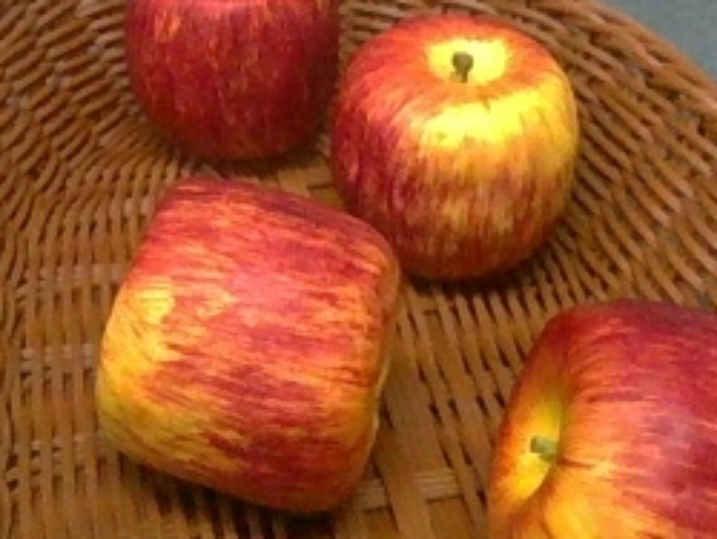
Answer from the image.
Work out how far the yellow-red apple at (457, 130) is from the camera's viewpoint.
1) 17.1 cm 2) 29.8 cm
2
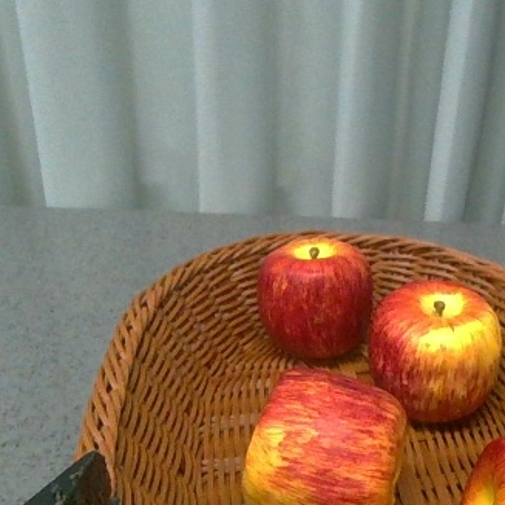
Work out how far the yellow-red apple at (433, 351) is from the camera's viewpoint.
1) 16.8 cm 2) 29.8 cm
2
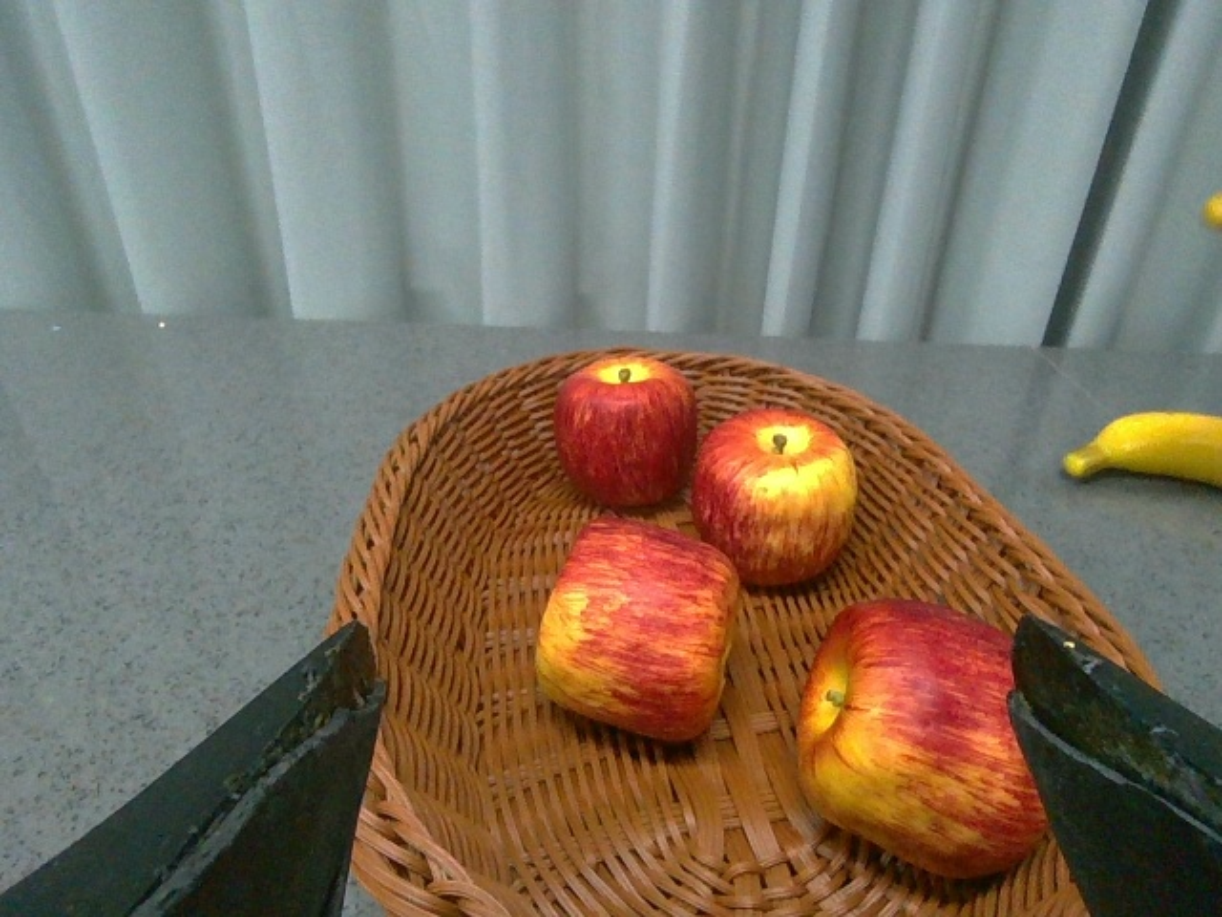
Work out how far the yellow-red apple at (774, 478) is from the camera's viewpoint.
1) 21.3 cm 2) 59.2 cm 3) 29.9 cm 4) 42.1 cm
3
